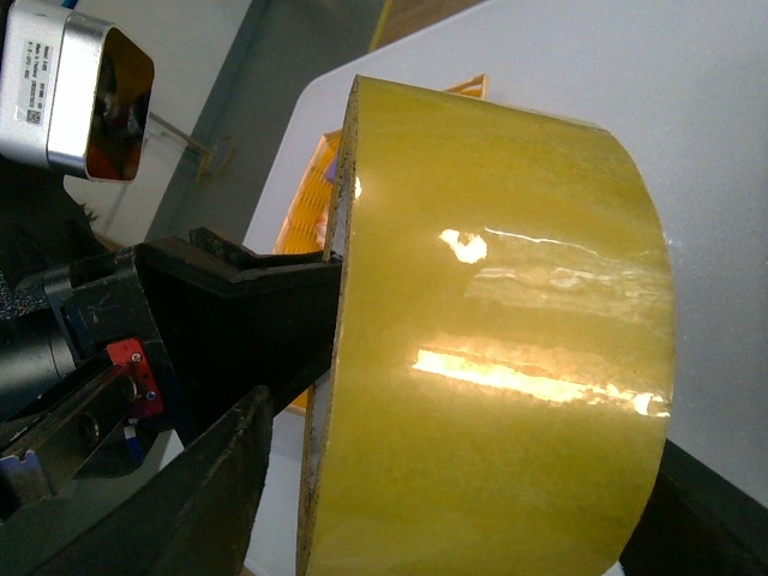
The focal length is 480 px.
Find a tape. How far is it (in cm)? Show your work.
Position in the image: (504, 337)
Edge pixels: (337, 326), (674, 370)
Span in pixels = sqrt((674 - 337)^2 + (370 - 326)^2) = 340 px
True span ≈ 4.9 cm
Depth = focal length * true span / span in pixels = 480 * 4.9 / 340 = 6.9 cm
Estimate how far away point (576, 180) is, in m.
0.075
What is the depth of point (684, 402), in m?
0.333
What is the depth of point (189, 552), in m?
0.066
